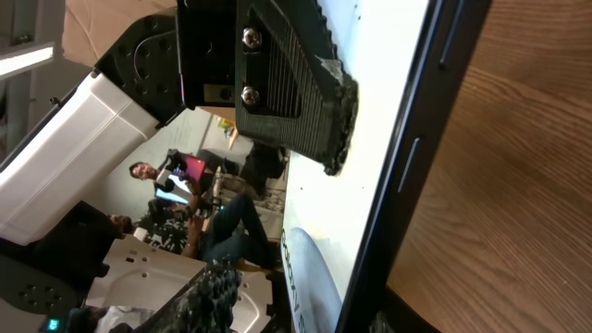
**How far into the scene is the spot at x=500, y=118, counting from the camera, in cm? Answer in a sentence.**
I'd say 35.7 cm.

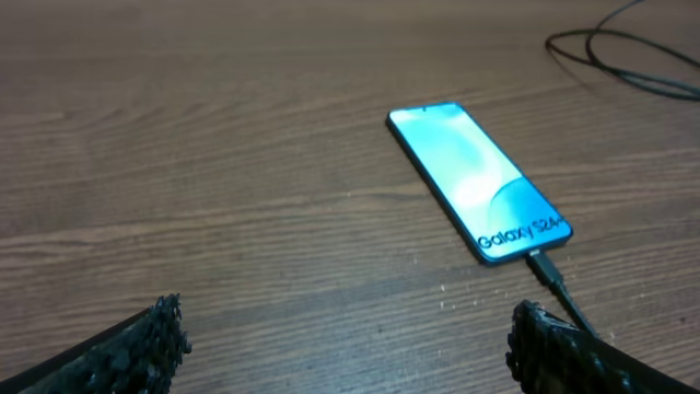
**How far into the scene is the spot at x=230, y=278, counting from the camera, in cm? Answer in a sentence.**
I'd say 19.8 cm.

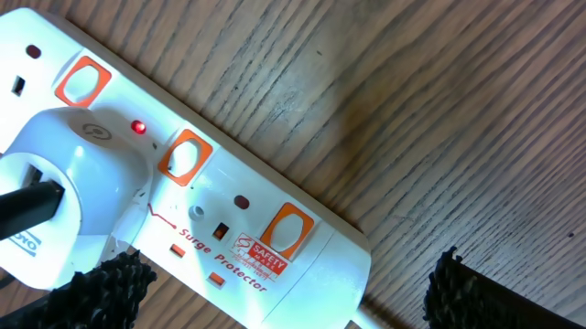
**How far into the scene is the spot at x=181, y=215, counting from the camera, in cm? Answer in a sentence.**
I'd say 13.2 cm.

